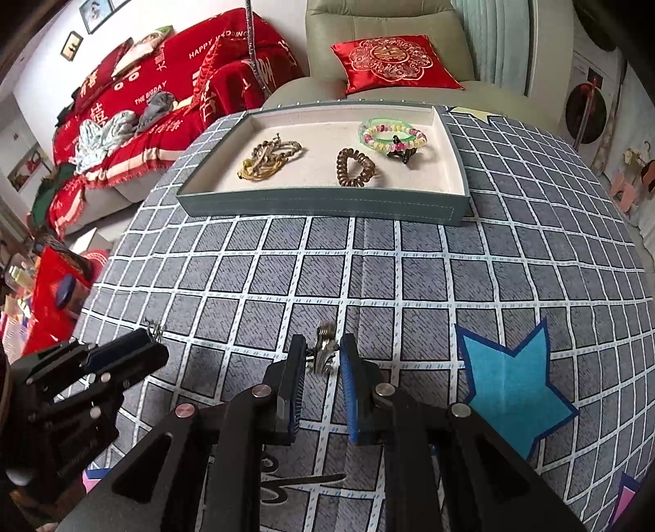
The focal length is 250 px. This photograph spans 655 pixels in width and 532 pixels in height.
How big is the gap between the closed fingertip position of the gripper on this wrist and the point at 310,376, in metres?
0.037

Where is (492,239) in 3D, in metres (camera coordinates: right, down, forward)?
(0.151, -0.035, 0.183)

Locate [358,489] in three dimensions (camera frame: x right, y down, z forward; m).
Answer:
(0.023, 0.126, 0.111)

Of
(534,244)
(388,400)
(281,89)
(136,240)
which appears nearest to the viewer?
(388,400)

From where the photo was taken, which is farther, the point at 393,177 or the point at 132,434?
the point at 393,177

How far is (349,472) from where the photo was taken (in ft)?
0.388

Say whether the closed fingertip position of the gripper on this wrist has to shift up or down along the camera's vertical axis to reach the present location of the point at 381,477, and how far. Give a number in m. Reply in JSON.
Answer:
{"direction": "down", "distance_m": 0.082}

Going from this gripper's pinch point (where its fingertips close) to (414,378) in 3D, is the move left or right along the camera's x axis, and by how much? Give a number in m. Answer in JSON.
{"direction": "right", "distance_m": 0.058}

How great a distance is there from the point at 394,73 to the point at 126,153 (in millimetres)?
1289

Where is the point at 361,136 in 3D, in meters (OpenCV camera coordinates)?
(0.049, -0.173, 0.266)

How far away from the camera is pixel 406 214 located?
0.199 metres

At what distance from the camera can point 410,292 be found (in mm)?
173

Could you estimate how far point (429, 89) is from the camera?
1.912 ft

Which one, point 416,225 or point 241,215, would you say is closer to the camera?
point 416,225

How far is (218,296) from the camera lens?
0.654 feet

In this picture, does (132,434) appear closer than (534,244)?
Yes

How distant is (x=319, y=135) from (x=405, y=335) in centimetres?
28.3

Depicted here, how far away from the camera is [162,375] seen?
16.9 cm

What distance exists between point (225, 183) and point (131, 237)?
15.9cm

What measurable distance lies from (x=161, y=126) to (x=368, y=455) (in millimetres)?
1372

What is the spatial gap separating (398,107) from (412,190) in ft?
0.685

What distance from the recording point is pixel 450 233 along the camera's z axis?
19.3 cm

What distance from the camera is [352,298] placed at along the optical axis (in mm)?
178

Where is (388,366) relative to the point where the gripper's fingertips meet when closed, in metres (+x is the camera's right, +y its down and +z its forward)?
(0.042, 0.019, 0.020)

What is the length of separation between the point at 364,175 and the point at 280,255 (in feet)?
0.350

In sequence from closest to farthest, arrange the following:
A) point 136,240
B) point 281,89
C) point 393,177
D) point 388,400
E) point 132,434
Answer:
point 388,400 < point 132,434 < point 393,177 < point 136,240 < point 281,89

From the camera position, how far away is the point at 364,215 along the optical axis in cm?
21.3
